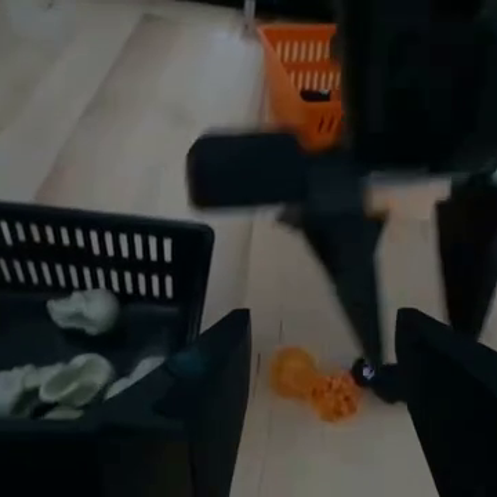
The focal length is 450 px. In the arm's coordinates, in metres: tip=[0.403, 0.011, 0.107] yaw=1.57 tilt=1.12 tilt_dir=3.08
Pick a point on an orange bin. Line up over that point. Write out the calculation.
Orange bin: at (300, 68)
Where the gripper would land: (267, 476)
Offset right in the image ≈ 0.017 m
Offset up in the image ≈ 0.320 m
Image right, in the arm's axes = (cos(yaw), sin(yaw)) = (cos(1.57), sin(1.57)) = (0.001, 1.000)
Image up, in the arm's axes = (-sin(yaw), cos(yaw)) = (-1.000, 0.001)
Move = offset right × image right + offset up × image up = 0.017 × (0.001, 1.000) + 0.320 × (-1.000, 0.001) = (-0.320, 0.017) m
Goal = tip + move = (0.403, 0.011) + (-0.320, 0.017) = (0.083, 0.028) m
Length of the move = √((-0.320)² + 0.017²) = 0.320 m
Lined up before the move (within 0.02 m)? 0.320 ≥ 0.02, so no
